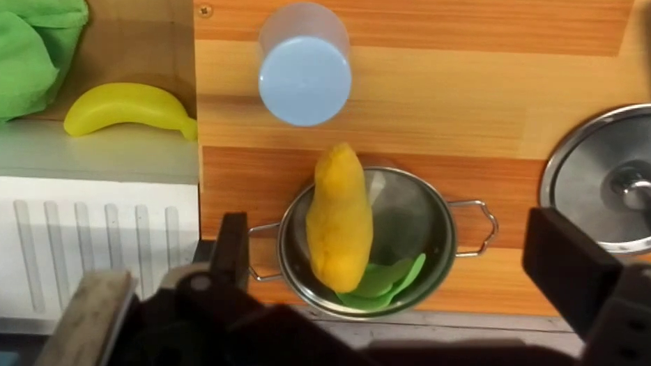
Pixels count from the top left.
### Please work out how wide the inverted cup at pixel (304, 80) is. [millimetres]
36 millimetres.

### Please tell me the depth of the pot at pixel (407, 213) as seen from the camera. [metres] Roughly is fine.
0.29 metres.

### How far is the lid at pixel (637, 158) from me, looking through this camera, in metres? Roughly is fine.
0.29 metres.

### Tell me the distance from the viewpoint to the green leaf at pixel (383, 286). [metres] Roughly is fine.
0.28 metres.

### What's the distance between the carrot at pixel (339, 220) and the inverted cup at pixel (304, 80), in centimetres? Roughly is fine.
7 centimetres.

